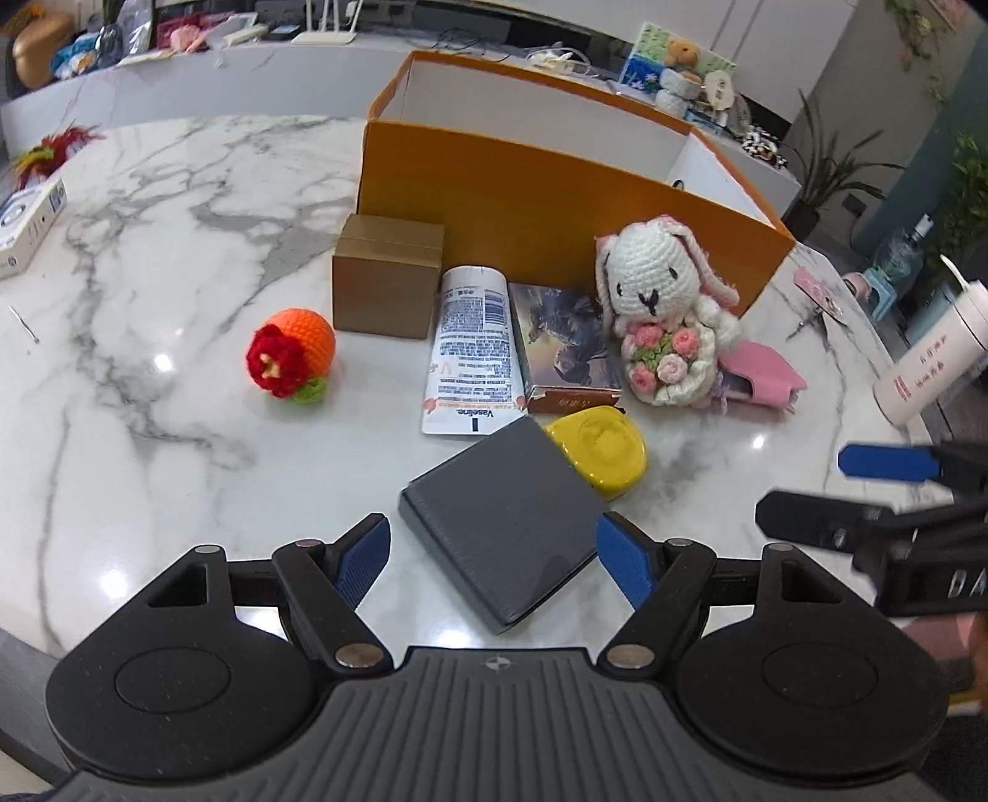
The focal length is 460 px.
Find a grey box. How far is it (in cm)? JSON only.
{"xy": [507, 534], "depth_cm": 18.5}
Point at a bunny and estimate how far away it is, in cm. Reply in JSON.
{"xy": [664, 309], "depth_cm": 24.3}
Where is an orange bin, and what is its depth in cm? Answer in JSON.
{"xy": [556, 204], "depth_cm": 24.7}
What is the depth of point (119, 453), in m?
0.183
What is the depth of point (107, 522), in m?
0.163
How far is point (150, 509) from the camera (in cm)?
17.5
